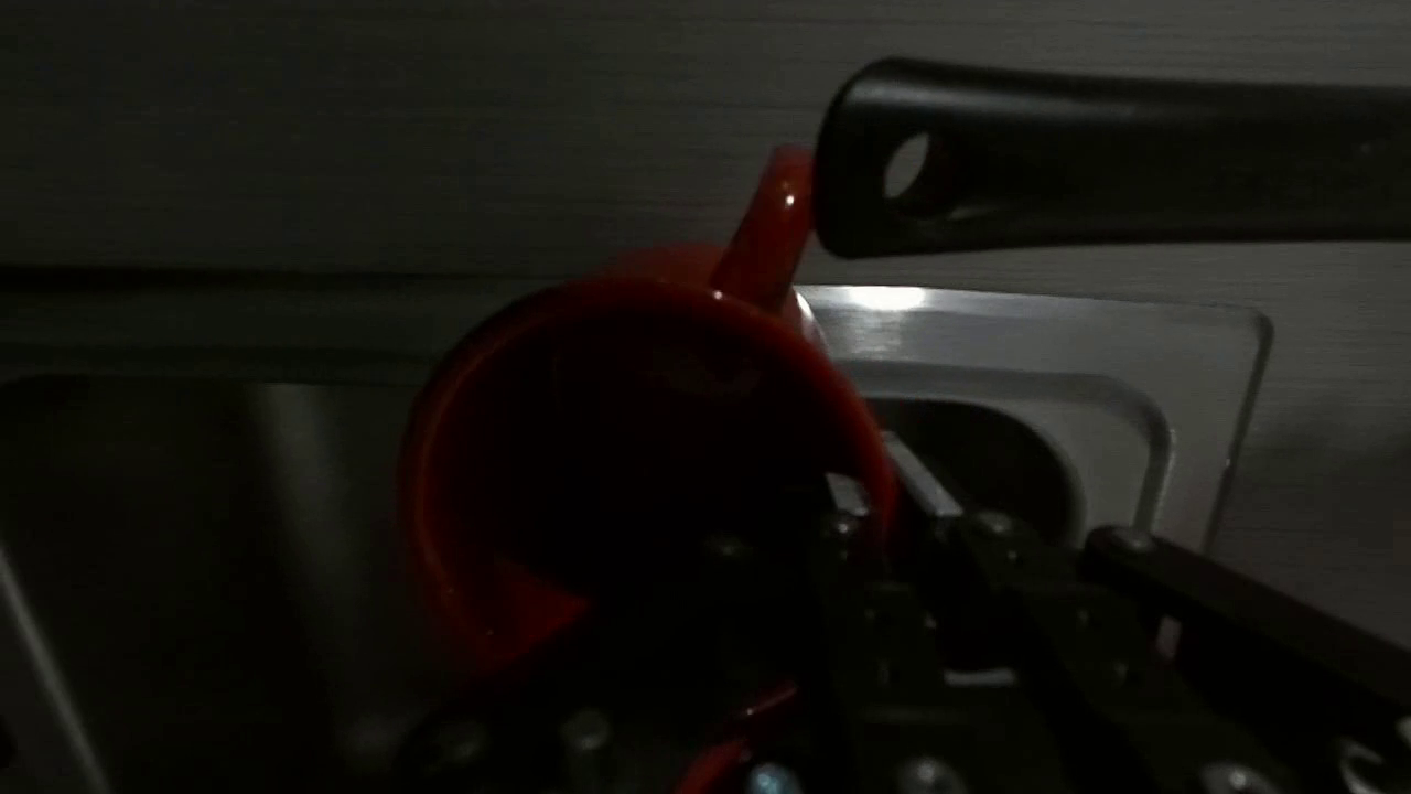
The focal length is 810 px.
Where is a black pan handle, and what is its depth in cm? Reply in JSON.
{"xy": [1102, 160], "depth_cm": 12.4}
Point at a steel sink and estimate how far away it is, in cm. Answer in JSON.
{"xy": [1048, 338], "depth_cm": 22.4}
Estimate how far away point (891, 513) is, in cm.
15.3
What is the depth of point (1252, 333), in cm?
22.1
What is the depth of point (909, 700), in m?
0.08
